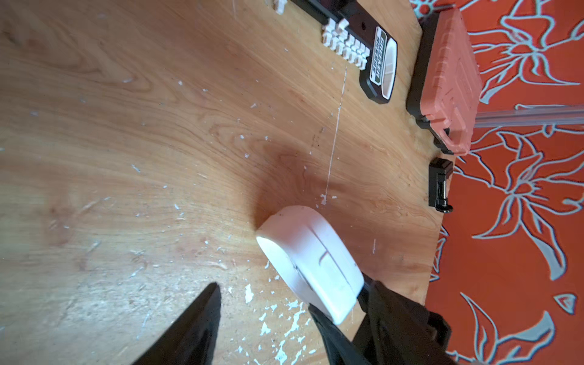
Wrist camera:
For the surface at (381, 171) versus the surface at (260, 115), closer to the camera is the surface at (260, 115).
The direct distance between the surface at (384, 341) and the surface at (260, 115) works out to 18.8 centimeters.
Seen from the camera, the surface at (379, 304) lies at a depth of 8.6 centimeters.
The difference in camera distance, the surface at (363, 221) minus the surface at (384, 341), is 26.7 centimeters.
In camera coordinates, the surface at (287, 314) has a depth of 26.3 centimeters.
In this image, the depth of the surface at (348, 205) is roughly 31.7 centimeters.
